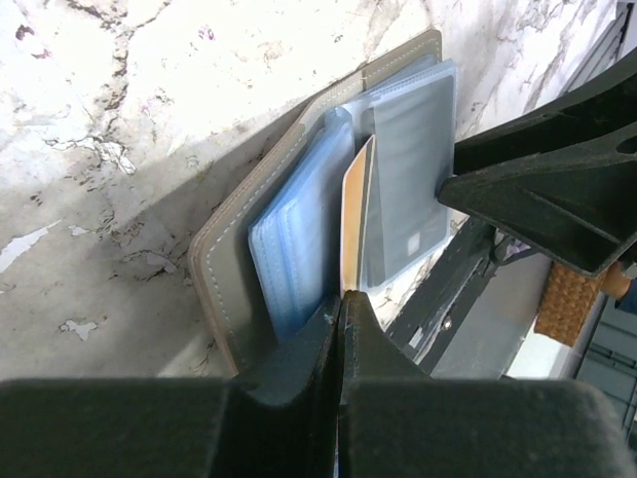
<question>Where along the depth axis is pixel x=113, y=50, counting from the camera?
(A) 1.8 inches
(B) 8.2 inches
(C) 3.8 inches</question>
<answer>(C) 3.8 inches</answer>
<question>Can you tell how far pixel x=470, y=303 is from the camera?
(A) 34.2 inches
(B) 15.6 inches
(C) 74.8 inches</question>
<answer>(B) 15.6 inches</answer>
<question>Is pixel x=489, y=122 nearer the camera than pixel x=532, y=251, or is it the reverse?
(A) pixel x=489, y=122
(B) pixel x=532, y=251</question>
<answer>(A) pixel x=489, y=122</answer>
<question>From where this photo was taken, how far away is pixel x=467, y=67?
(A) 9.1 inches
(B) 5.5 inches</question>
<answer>(A) 9.1 inches</answer>
